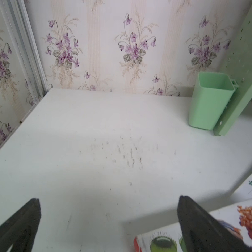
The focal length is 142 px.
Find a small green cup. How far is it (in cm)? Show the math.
Position in the image: (210, 102)
Edge pixels: (203, 129), (219, 73)
Size in pixels = sqrt((219 - 203)^2 + (129 - 73)^2) = 58 px
True size ≈ 13.0 cm
Distance from the camera = focal length * true size / size in pixels = 142 * 13.0 / 58 = 31.8 cm
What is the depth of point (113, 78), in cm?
48.8
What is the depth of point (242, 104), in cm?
26.6
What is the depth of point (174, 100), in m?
0.452
